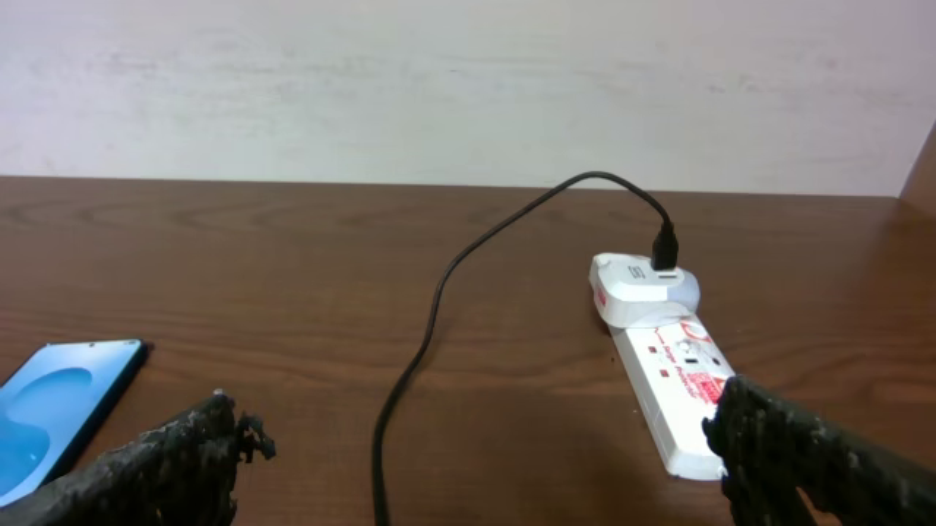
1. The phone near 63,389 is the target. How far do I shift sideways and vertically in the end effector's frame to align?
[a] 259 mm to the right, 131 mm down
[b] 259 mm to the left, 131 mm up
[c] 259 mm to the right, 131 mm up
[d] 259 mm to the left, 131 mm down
d
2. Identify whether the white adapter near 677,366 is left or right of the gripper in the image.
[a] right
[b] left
a
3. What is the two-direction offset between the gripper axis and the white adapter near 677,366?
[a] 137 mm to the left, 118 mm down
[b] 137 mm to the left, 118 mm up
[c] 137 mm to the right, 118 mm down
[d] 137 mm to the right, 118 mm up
c
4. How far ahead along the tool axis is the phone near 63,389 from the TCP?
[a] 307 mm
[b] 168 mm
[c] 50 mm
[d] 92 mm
b
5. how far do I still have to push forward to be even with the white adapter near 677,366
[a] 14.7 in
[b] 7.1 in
b
